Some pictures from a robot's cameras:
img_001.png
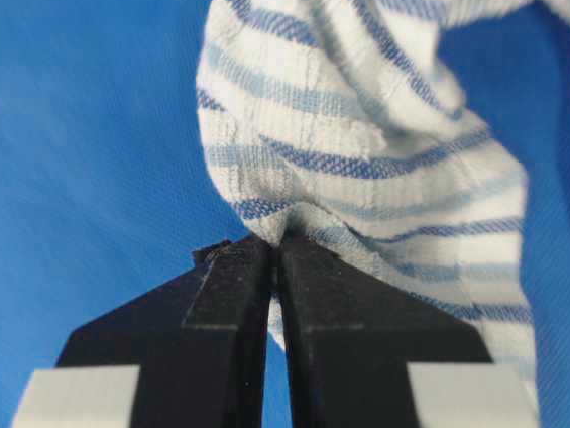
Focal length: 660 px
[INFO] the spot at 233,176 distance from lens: 6.2 inches
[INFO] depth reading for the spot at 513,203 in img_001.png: 6.5 inches
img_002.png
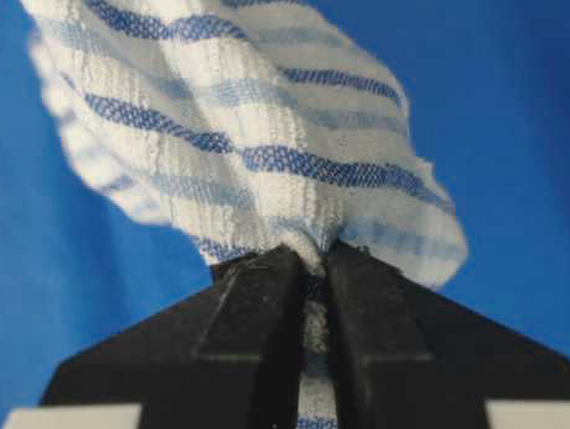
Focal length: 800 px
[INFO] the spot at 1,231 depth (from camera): 14.4 inches
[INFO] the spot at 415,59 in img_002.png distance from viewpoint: 14.3 inches
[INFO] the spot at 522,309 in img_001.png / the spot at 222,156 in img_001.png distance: 3.4 inches
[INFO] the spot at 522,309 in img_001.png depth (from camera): 6.7 inches
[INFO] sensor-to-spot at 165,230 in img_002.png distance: 14.2 inches
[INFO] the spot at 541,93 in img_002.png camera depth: 14.0 inches
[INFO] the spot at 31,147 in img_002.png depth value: 14.5 inches
